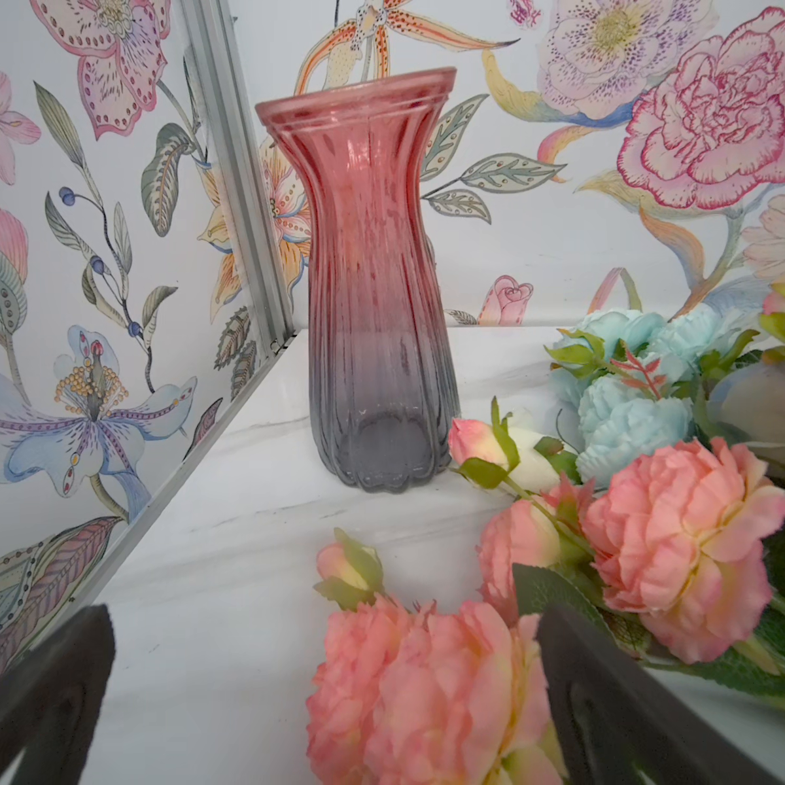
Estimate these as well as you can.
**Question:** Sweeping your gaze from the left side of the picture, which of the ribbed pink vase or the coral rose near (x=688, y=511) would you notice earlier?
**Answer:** The ribbed pink vase.

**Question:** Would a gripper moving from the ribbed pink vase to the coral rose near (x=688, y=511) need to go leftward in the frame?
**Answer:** No.

